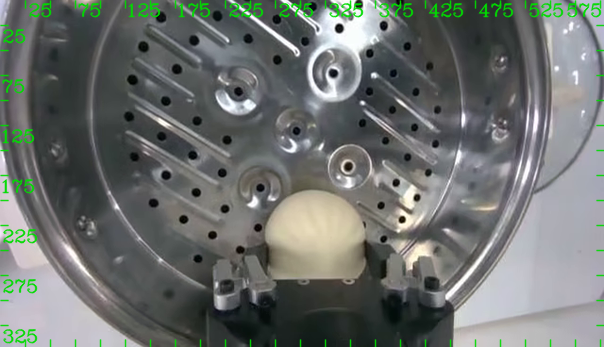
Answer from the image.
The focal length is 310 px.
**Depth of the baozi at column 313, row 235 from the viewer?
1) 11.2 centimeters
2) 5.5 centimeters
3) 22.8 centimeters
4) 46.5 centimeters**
3)

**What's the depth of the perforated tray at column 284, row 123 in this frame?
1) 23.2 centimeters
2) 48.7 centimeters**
1)

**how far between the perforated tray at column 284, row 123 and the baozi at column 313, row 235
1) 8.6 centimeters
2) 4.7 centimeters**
1)

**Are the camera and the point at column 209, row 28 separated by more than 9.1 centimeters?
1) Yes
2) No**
1)

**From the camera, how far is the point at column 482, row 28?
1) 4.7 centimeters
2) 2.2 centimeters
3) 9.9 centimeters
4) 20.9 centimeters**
4)

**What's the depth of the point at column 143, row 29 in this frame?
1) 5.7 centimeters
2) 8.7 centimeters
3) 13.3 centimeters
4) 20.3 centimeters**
4)

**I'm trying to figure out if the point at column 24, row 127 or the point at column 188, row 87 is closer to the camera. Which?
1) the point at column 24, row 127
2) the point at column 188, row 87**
1)

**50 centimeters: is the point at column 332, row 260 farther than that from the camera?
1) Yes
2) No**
2)

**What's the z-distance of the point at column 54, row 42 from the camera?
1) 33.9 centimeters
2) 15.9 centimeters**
2)

